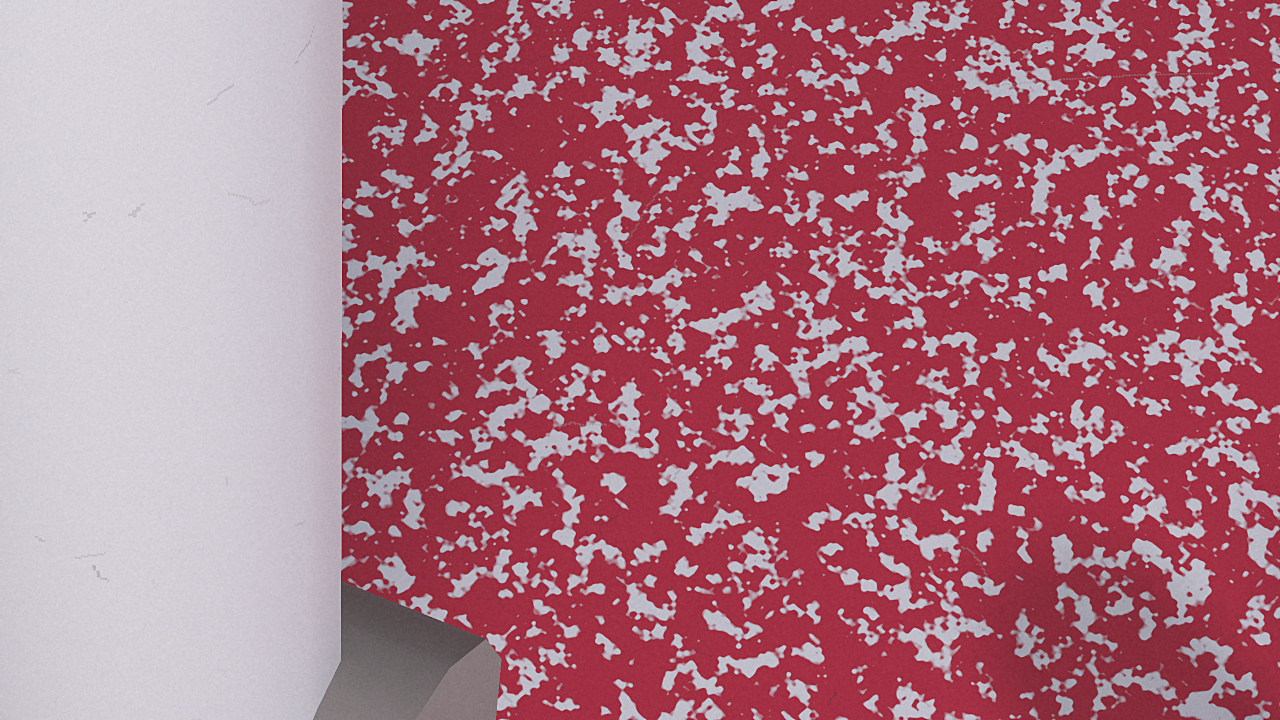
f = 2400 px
**Question:** Which of the point at (9, 637) and the point at (250, 161) is at the front, depth-wise?
**Answer:** Going with the point at (250, 161).

**Question:** Which of the point at (795, 599) and the point at (118, 336) is at the front, depth-wise?
**Answer:** Going with the point at (118, 336).

**Question:** Which of the point at (285, 253) and the point at (356, 143) is at the front, depth-wise?
**Answer:** Going with the point at (285, 253).

**Question:** distance from camera to the point at (869, 547)?
**Answer:** The camera is 64.6 cm from the point at (869, 547).

**Question:** Say how far the point at (795, 599) is from the point at (869, 547).
**Answer:** It comes to 2.6 cm.

